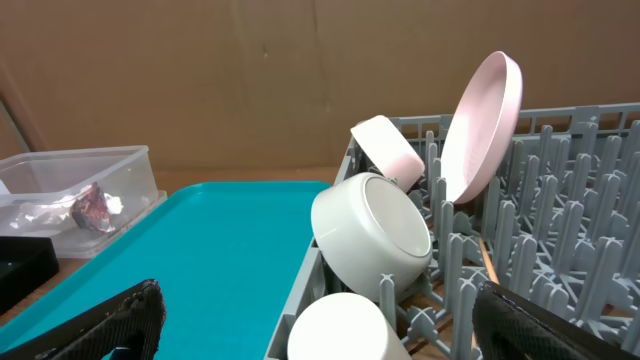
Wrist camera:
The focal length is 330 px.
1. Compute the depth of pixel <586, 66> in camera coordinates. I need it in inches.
Around 19.0 inches.
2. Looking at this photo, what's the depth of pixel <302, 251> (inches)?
I'd say 16.4 inches.
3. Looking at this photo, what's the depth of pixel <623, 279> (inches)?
Around 11.5 inches.
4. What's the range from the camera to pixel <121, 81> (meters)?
The camera is 0.695 meters from pixel <121, 81>.
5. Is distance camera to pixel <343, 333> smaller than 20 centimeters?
yes
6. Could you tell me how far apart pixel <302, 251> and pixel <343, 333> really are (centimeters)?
About 24.6 centimeters, straight-line.
